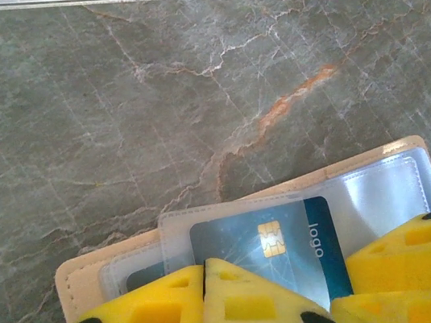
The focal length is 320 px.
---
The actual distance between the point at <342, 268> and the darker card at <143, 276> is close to 7 centimetres.
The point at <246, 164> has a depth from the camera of 12 centimetres.
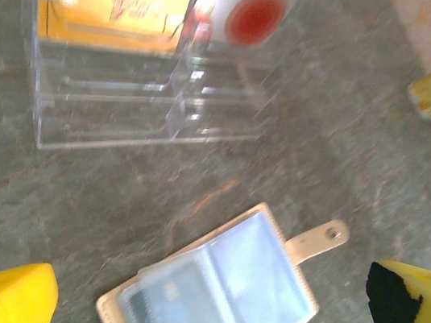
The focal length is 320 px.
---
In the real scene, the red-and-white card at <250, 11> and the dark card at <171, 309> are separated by 23 centimetres, point to point.
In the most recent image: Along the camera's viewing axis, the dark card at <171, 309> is 21 centimetres out.
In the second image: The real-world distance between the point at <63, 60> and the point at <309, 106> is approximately 27 centimetres.
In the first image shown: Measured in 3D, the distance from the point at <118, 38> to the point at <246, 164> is 6 centimetres.
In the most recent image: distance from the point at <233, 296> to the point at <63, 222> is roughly 13 centimetres
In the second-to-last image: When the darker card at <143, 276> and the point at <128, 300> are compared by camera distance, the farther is the darker card at <143, 276>.
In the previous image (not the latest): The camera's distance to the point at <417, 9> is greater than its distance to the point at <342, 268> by 6 centimetres.
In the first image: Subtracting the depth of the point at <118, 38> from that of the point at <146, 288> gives -4 centimetres.
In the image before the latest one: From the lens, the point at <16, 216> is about 9 centimetres away.
